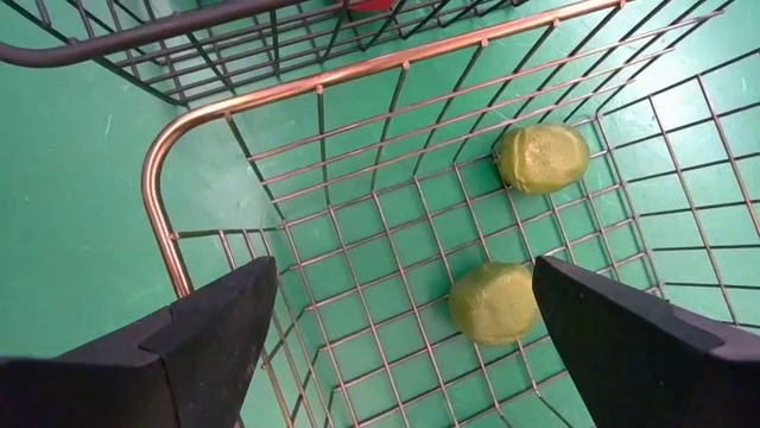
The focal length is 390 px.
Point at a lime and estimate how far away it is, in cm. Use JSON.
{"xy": [492, 301], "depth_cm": 21.4}
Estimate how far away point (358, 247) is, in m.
0.240
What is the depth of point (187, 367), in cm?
6.4
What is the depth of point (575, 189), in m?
0.267
